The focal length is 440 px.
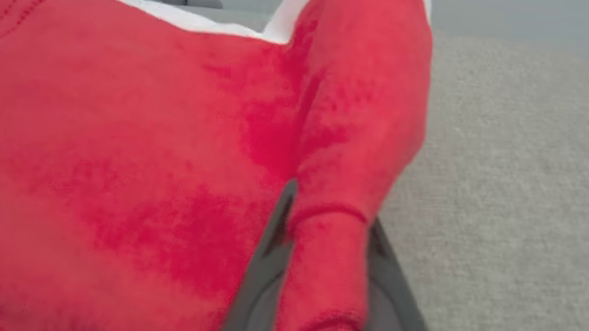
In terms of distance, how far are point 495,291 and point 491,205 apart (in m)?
0.04

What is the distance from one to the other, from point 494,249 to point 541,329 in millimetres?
30

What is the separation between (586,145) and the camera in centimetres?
19.2

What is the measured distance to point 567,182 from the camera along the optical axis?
0.17 meters

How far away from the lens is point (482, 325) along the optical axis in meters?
0.13

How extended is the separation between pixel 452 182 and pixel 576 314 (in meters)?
0.06

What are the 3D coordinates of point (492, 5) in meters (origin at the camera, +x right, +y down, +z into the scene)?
(0.235, -0.190, 0.499)

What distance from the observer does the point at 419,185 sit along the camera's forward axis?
6.49 inches

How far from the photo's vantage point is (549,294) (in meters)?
0.14

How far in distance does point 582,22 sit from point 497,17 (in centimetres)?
10.4

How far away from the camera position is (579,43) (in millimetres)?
514

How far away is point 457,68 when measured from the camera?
0.23 meters

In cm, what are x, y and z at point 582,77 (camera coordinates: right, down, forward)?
(16.6, -5.1, 23.8)

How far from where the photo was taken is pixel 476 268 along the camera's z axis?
0.14m

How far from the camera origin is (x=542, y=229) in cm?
15.4

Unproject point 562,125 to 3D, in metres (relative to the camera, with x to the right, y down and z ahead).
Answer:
(0.130, -0.020, 0.201)
